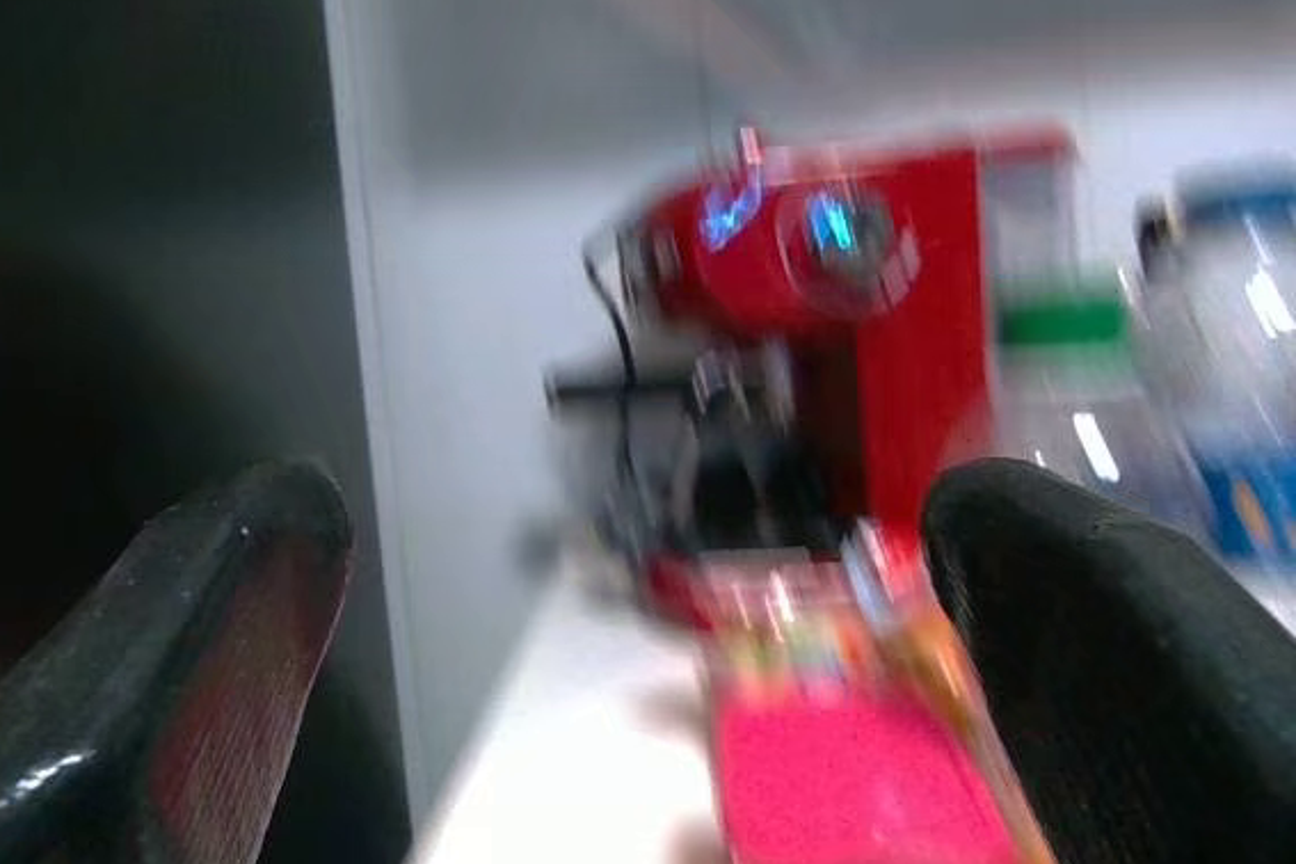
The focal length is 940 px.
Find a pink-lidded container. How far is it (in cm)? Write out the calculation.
Location: (862, 814)
Opposite edges: (721, 818), (1002, 818)
Size in the image = 1002 - 721 = 281 px
Physical size ≈ 6.2 cm
Distance = focal length * physical size / size in the image = 940 * 6.2 / 281 = 20.7 cm
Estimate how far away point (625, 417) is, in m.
0.63
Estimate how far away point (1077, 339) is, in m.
0.20
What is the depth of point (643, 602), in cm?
59.4
